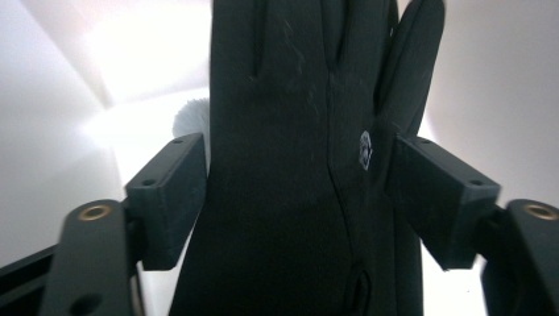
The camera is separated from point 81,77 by 17 centimetres.
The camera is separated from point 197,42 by 19 centimetres.
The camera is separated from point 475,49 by 22 centimetres.
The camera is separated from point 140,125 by 18 centimetres.
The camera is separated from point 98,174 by 17 centimetres.
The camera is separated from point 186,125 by 18 centimetres.
